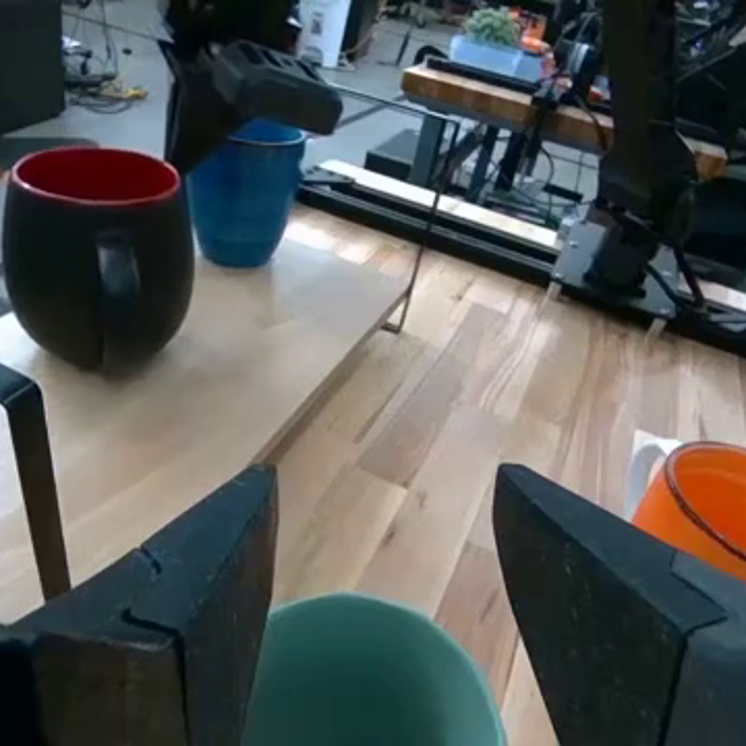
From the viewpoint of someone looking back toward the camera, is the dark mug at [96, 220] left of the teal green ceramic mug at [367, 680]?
No
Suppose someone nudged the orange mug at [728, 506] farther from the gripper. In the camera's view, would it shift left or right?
Right
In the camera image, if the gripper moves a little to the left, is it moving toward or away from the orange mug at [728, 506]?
Away from
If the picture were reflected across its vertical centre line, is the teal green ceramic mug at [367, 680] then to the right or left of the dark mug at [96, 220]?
Left
